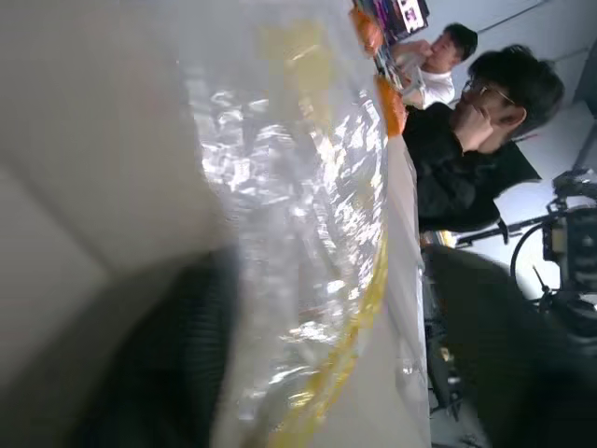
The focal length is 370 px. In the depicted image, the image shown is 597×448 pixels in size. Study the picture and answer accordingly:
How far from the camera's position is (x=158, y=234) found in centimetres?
8.4

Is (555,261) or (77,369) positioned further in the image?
(555,261)

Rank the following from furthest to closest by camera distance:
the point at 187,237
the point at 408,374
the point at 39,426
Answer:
the point at 408,374, the point at 187,237, the point at 39,426

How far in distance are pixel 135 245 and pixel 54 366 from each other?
0.090ft

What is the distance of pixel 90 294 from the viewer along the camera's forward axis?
0.237ft

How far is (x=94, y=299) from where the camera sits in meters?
0.072

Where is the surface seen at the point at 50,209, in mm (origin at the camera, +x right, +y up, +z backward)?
(-50, 3, -74)

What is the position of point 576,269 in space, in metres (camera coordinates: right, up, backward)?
(0.230, -0.035, -0.299)

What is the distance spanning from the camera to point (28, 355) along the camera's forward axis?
62 millimetres

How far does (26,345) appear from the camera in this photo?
0.062 metres

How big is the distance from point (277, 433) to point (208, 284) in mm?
46

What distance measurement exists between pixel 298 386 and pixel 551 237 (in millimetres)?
301

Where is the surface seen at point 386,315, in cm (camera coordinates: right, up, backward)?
(5.8, -5.8, -23.8)

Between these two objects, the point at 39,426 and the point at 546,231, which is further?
the point at 546,231

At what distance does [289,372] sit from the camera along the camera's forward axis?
0.107 meters

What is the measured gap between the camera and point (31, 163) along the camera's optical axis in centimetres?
7.5

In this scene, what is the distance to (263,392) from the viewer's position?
0.319 ft

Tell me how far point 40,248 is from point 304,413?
82 millimetres

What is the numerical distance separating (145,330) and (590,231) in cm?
34.4

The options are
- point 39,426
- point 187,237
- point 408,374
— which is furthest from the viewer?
point 408,374

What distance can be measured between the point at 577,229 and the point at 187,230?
1.074ft

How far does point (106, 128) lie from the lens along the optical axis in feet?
0.289
